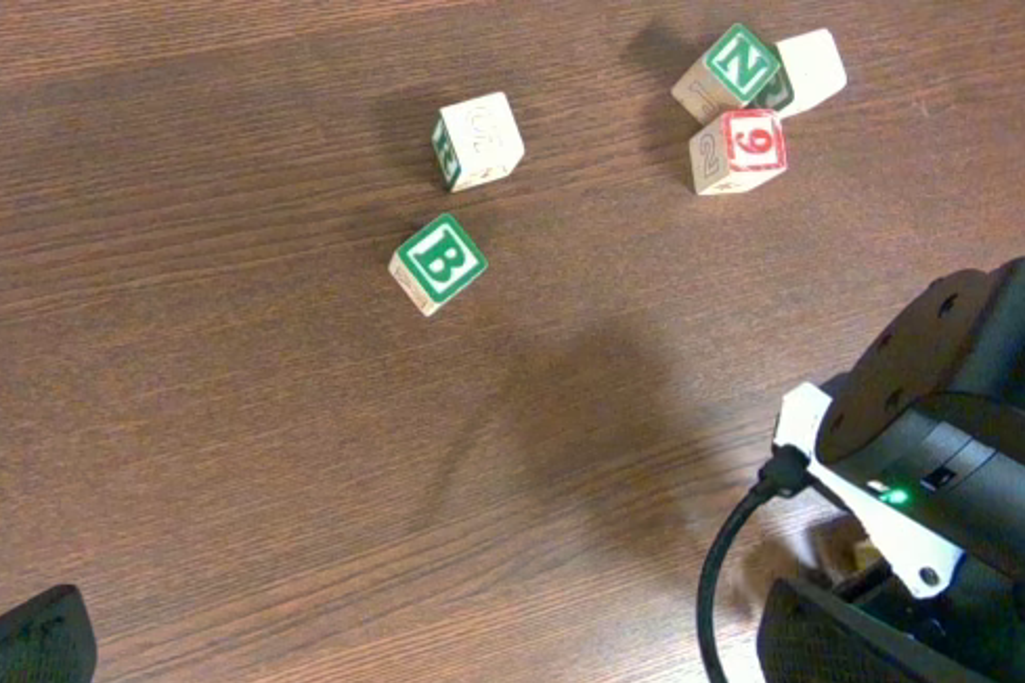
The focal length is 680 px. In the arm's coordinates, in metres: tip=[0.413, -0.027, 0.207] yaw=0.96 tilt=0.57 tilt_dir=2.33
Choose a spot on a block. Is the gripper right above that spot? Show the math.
Block: at (478, 139)
Going straight down, the gripper lands at: (367, 501)
Offset right in the image ≈ 0.045 m
Offset up in the image ≈ 0.159 m
Image right, in the arm's axes = (cos(yaw), sin(yaw)) = (cos(0.96), sin(0.96)) = (0.574, 0.819)
Image up, in the arm's axes = (-sin(yaw), cos(yaw)) = (-0.819, 0.574)
Move = offset right * image right + offset up * image up = 0.045 * (0.574, 0.819) + 0.159 * (-0.819, 0.574) = (-0.104, 0.128) m
New position = tip + move = (0.413, -0.027) + (-0.104, 0.128) = (0.309, 0.101) m
Length of the move = sqrt((-0.104)^2 + 0.128^2) = 0.165 m
Lined up (within 0.02 m)? 0.165 >= 0.02, so no
